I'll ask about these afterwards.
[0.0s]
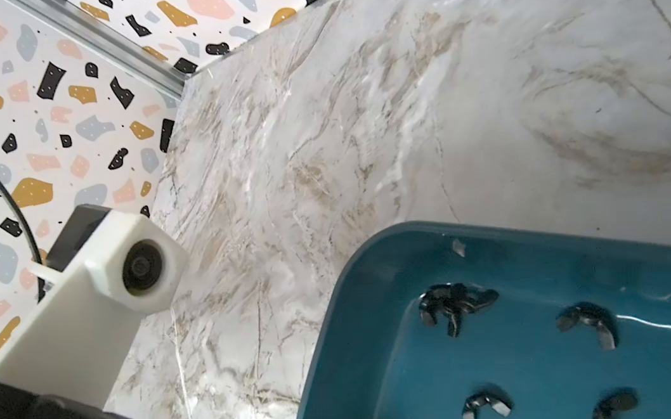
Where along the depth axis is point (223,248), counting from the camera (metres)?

0.480

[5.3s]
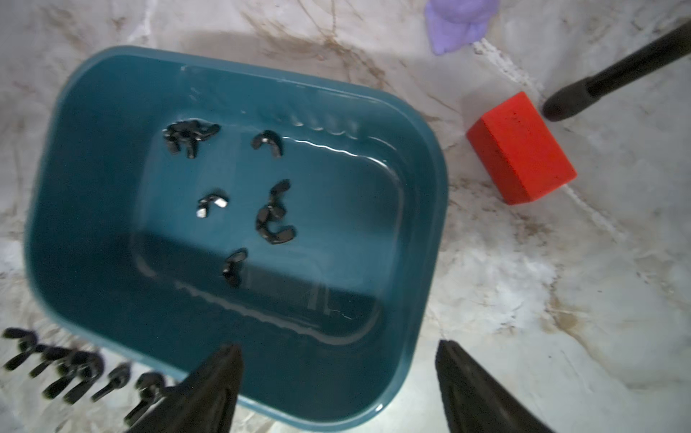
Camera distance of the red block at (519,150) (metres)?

0.145

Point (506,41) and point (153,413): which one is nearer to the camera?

point (153,413)

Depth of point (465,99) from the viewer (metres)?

0.178

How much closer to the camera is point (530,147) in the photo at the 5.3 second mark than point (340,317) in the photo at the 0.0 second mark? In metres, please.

0.114

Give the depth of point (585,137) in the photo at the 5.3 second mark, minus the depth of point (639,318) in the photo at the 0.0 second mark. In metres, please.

-0.047

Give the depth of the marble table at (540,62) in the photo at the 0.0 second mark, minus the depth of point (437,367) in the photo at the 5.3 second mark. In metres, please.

0.193

